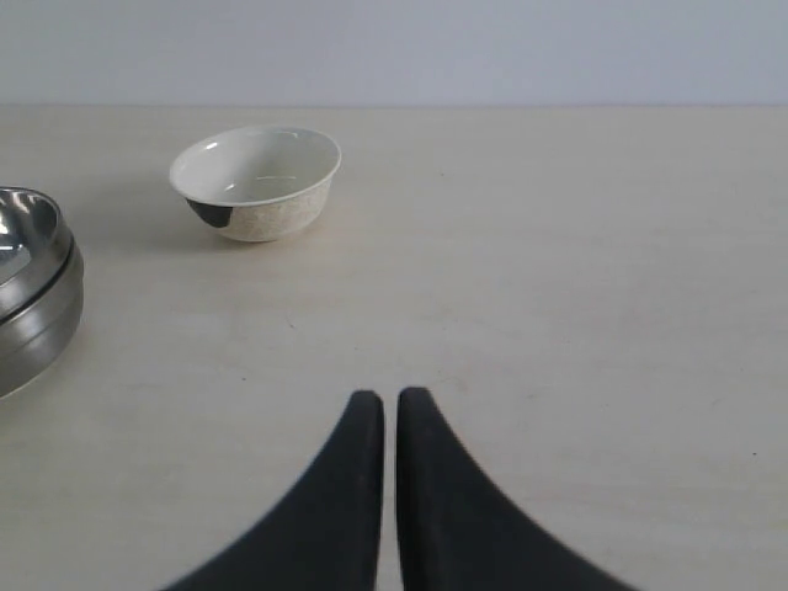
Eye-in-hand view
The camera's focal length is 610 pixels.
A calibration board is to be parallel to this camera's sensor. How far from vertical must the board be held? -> 40 degrees
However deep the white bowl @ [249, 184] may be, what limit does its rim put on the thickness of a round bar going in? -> 11 cm
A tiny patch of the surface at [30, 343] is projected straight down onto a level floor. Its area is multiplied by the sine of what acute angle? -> 9 degrees
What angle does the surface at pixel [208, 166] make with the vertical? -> 21 degrees
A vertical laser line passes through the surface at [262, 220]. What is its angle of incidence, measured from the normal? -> 69 degrees
